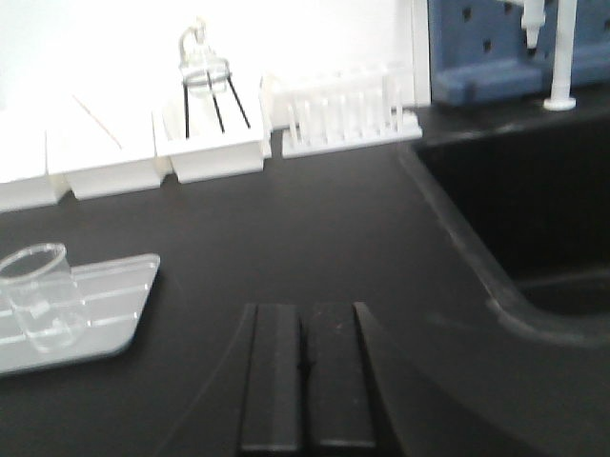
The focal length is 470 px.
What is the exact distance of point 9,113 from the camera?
0.823m

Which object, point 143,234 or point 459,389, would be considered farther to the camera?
point 143,234

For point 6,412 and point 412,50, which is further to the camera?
point 412,50

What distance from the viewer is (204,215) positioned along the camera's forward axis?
23.61 inches

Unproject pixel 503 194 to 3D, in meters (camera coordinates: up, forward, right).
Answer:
(0.029, 0.734, 0.306)

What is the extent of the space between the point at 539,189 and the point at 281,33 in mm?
498

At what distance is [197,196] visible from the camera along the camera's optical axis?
65.6 centimetres

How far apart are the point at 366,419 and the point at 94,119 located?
80.3 centimetres

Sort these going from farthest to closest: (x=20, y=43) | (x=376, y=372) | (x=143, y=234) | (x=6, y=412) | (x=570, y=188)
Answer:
(x=20, y=43) → (x=570, y=188) → (x=143, y=234) → (x=6, y=412) → (x=376, y=372)

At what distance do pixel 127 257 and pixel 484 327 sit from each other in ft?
1.247

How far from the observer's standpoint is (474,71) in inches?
31.96

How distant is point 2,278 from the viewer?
0.390m

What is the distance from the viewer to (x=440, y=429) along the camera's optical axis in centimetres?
6.8

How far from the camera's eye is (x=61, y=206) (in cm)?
70.1

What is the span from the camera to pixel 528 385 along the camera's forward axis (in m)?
0.299

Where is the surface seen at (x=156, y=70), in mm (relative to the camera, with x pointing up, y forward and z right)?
(255, 846, -266)

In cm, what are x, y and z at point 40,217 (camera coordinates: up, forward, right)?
(-0.6, 67.6, -37.7)

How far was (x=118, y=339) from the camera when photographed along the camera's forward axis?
1.303ft

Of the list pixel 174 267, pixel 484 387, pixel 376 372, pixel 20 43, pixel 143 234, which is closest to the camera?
pixel 376 372

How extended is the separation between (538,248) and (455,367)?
21.08 inches

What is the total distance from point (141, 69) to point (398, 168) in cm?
50.7

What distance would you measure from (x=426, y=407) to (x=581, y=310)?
0.791m

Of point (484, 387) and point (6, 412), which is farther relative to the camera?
point (6, 412)
